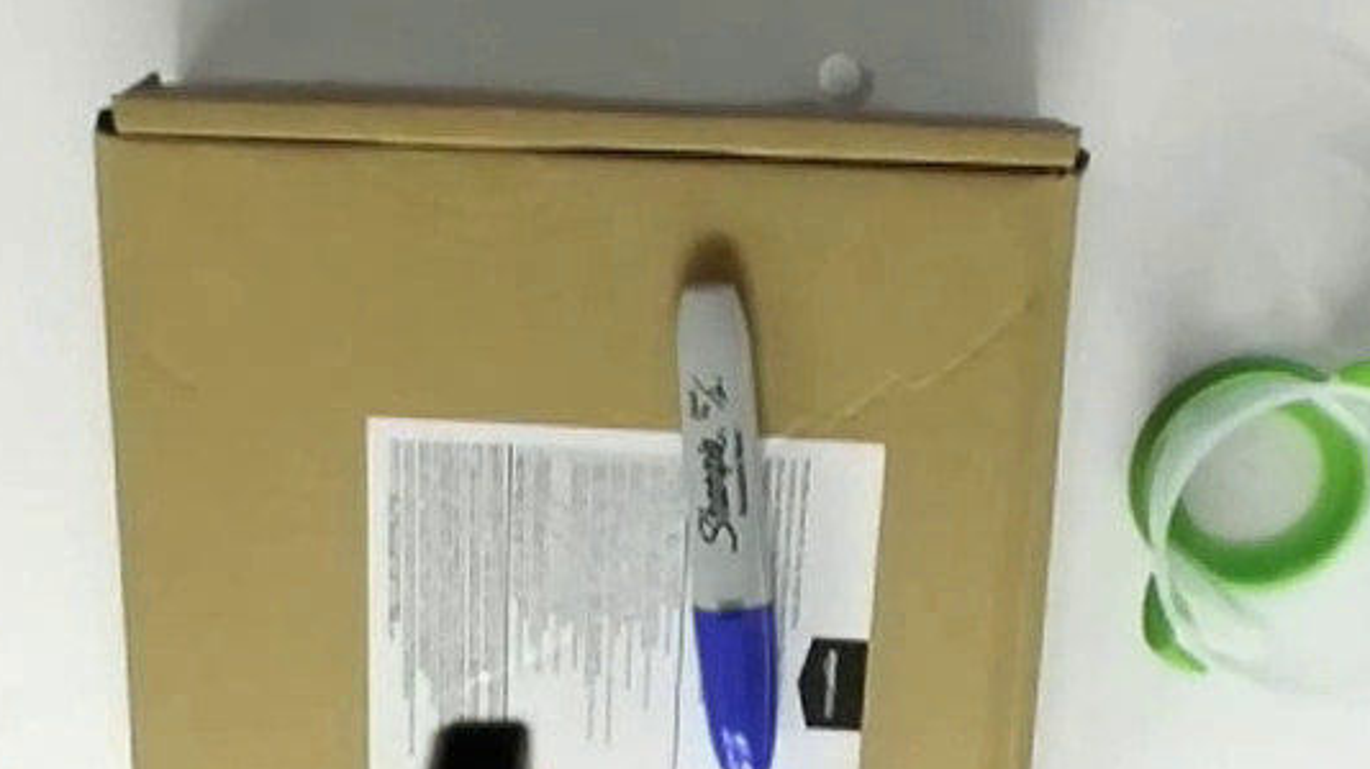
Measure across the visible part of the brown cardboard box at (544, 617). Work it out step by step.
Physical size ≈ 25.3 cm
Opposite edges: (124, 593), (1040, 647)
Apparent size = √((1040 − 124)² + (647 − 593)²) = 918 px
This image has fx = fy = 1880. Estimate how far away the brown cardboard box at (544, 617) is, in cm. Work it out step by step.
Depth = focal length × physical size ÷ apparent size = 1880 × 25.3 ÷ 918 = 51.8 cm
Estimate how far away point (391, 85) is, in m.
0.556
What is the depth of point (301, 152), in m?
0.479
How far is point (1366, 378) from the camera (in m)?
0.550
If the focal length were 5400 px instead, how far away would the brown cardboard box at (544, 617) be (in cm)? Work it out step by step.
Depth = focal length × physical size ÷ apparent size = 5400 × 25.3 ÷ 918 = 148.8 cm
